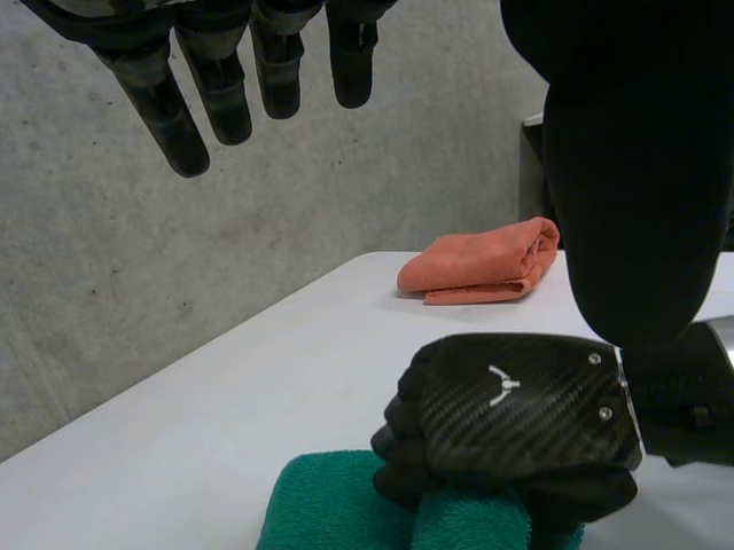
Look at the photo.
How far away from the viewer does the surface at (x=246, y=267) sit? Looks like 0.811 m.
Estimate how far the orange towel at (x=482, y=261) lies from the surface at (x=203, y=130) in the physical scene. Close to 0.493 m.
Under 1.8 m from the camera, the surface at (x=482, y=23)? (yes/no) yes
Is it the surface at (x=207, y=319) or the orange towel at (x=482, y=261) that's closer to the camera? That would be the orange towel at (x=482, y=261).
